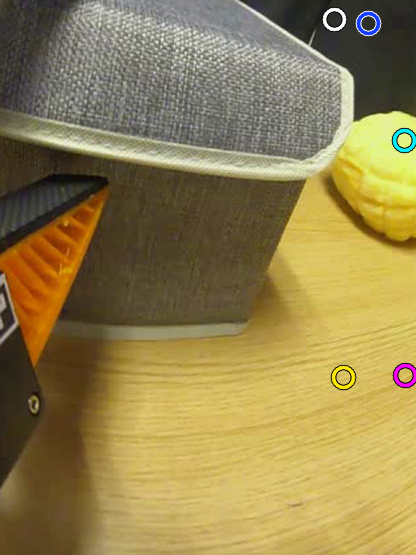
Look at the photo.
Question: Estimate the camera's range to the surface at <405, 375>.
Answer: Looks like 287 mm.

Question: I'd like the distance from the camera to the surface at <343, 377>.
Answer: About 281 mm from the camera.

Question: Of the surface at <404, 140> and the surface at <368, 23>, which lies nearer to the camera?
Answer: The surface at <404, 140>, it seems.

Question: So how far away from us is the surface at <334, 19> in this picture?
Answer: It's roughly 893 mm from the lens.

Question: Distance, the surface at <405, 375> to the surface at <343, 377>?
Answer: My estimate is 57 mm.

